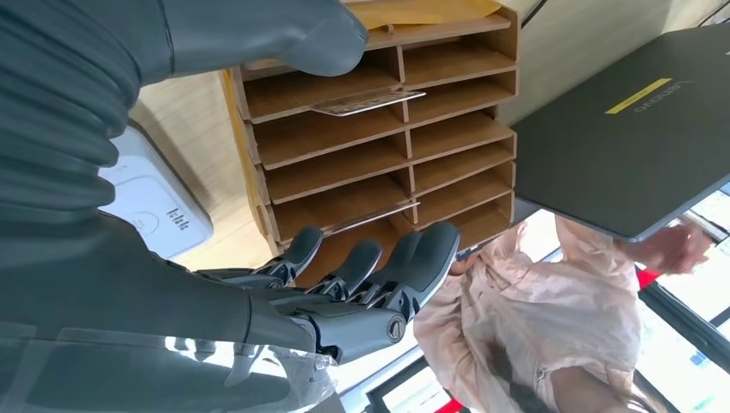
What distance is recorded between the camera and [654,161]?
264 mm

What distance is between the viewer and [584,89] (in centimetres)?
42.0

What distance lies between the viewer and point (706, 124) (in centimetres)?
27.1

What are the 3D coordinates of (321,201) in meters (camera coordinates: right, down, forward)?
(-0.029, -0.007, 0.251)

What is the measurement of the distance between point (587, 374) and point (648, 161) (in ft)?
1.84

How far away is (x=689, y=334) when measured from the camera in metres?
2.69

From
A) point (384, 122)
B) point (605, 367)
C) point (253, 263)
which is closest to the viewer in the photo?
point (384, 122)

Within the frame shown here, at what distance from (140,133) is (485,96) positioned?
234 mm

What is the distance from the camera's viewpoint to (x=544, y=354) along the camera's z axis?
0.71 meters

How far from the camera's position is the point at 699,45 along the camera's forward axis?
38.2cm

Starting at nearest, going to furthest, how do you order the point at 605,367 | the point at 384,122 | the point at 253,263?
1. the point at 384,122
2. the point at 253,263
3. the point at 605,367

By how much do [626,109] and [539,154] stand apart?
8.8 cm

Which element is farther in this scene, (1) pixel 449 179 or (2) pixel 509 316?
(2) pixel 509 316

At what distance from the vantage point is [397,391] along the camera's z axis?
315.3 cm

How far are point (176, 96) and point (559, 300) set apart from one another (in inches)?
30.59

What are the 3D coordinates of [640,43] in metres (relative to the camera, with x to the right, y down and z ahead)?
(0.336, -0.204, 0.445)

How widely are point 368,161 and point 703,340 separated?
3.53 meters

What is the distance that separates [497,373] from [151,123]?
30.26 inches

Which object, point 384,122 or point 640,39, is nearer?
point 384,122

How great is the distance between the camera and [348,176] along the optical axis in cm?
23.4

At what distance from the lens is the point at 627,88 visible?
375mm

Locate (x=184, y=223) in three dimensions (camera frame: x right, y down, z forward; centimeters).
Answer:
(-13.8, 0.9, 28.4)

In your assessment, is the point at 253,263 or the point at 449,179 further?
the point at 253,263
